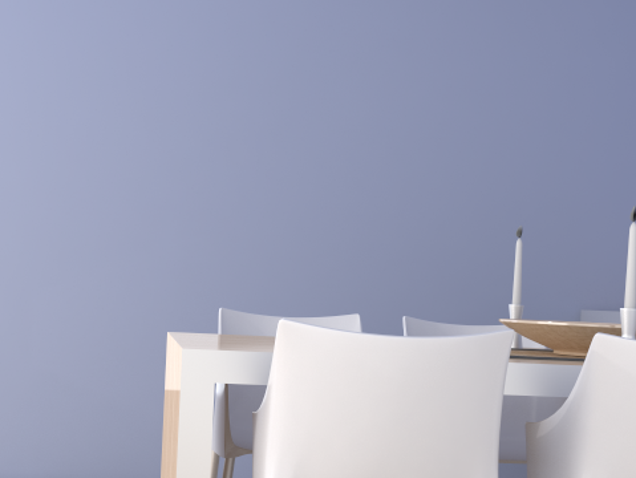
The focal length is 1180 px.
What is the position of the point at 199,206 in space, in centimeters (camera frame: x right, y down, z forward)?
(-51, -14, 508)

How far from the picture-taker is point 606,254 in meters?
5.35

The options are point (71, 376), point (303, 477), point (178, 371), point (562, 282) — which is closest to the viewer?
point (303, 477)

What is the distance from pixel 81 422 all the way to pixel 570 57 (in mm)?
2678

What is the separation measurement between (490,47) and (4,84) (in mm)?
2125

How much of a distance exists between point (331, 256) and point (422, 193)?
0.49 meters

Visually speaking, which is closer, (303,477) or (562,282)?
(303,477)

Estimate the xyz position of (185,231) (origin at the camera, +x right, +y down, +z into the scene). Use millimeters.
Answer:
(-573, -32, 5062)

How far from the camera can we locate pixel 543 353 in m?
3.00

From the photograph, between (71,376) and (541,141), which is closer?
(71,376)

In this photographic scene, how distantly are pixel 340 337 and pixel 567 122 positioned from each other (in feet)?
11.4

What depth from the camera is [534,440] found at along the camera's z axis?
2.52 metres

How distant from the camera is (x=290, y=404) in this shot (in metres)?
2.15

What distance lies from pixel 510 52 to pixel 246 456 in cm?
212

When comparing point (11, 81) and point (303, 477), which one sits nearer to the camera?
point (303, 477)

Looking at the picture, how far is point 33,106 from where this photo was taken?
4.98 m

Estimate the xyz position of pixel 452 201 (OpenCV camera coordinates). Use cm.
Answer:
(58, -16, 525)

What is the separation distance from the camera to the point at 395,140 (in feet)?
17.1

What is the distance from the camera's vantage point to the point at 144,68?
16.6 ft

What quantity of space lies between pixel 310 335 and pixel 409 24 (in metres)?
3.35

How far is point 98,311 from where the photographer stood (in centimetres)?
499

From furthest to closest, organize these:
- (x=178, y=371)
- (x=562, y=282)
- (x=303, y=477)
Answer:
1. (x=562, y=282)
2. (x=178, y=371)
3. (x=303, y=477)

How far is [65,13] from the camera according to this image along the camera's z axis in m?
5.02
